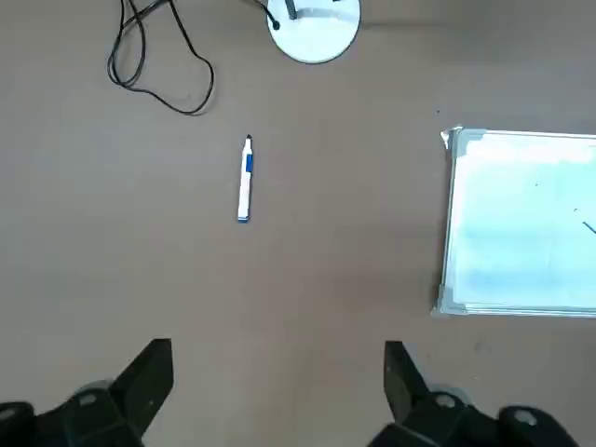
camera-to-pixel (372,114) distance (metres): 0.559
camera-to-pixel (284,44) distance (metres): 0.542
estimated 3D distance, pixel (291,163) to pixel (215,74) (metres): 0.179
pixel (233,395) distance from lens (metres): 0.612
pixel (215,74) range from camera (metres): 0.552
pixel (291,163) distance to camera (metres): 0.568
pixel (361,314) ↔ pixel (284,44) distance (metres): 0.442
